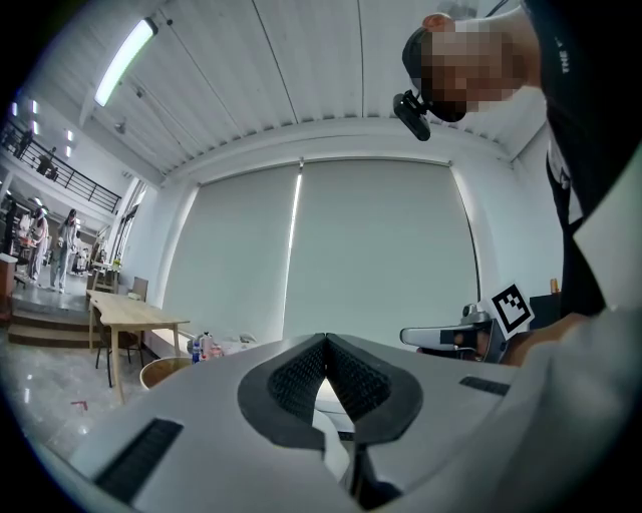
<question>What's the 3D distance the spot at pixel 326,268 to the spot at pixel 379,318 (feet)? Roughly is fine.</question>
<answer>approx. 2 feet</answer>
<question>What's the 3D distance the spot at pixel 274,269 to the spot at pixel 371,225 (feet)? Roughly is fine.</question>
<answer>approx. 3 feet</answer>
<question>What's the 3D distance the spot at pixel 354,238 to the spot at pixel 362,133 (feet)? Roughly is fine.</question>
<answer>approx. 4 feet</answer>
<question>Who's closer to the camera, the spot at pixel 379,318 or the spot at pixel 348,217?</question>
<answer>the spot at pixel 379,318</answer>
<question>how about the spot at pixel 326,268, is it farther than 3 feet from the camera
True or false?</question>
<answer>true</answer>
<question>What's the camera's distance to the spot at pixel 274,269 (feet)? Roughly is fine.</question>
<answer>approx. 4 feet</answer>
